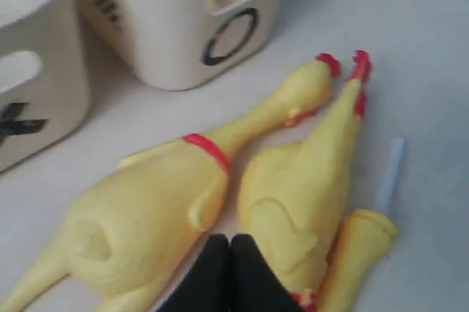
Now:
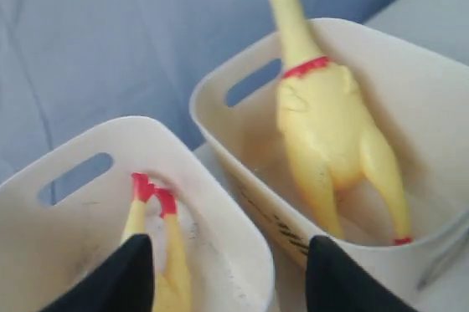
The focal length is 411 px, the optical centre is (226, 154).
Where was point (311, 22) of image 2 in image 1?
out of view
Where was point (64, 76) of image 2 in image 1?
out of view
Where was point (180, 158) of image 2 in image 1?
out of view
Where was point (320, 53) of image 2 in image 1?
out of view
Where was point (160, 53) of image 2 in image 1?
out of view
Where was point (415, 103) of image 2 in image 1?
out of view
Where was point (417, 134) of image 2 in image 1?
out of view
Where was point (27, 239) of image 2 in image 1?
out of view
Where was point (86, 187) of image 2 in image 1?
out of view
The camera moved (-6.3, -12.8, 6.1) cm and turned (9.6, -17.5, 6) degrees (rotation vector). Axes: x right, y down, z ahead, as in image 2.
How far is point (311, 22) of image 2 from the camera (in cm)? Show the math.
In image 1: out of view, so can't triangulate
Estimated depth ≈ 40.4 cm
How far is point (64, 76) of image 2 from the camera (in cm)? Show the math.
In image 1: out of view, so can't triangulate
Estimated depth ≈ 50.6 cm
